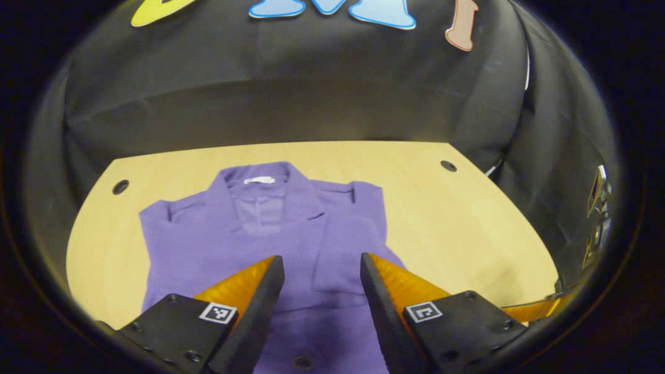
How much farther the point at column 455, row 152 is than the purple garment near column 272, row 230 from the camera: 10.4 in.
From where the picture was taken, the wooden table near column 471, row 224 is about 12.7 in away.
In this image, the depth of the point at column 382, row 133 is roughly 19.4 in.
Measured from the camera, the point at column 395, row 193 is 15.1 in away.
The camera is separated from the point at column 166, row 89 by 12.1 in.
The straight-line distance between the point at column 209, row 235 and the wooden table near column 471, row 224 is 18.4 in.
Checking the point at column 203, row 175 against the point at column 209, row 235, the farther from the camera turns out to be the point at column 203, row 175.
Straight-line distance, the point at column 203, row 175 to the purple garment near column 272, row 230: 9.1 in.
